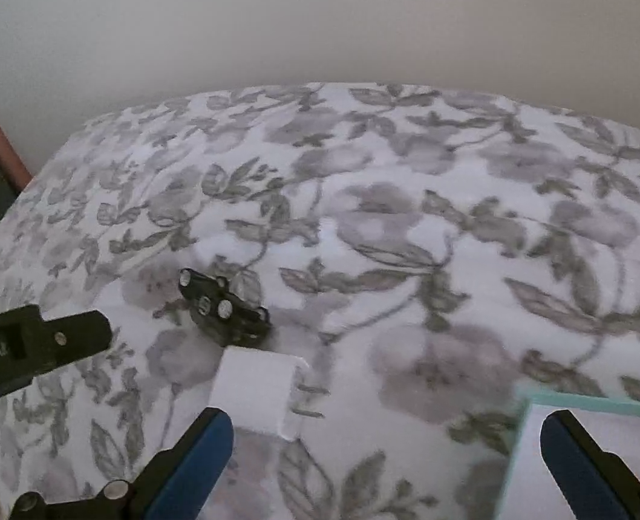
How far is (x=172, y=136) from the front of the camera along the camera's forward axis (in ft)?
1.398

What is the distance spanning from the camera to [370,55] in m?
0.377

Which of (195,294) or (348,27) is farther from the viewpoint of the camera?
(348,27)

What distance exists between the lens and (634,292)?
0.163 meters

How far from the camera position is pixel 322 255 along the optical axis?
0.238 metres

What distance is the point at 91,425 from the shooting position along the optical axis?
0.211 meters

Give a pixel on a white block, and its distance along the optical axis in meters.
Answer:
(259,390), 0.170 meters

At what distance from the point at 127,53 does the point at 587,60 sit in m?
0.661

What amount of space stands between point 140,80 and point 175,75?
96mm

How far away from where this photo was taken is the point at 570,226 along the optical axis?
0.206m

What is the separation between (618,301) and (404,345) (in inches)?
5.18

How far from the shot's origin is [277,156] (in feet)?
1.072

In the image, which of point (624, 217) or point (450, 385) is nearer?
point (450, 385)

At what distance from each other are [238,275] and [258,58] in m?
0.336

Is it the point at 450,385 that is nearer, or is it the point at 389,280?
the point at 450,385

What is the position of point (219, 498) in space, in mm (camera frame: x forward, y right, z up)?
(164, -59, -123)

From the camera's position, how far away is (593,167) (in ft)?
0.764

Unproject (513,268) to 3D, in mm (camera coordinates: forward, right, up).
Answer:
(197, 113, -3)
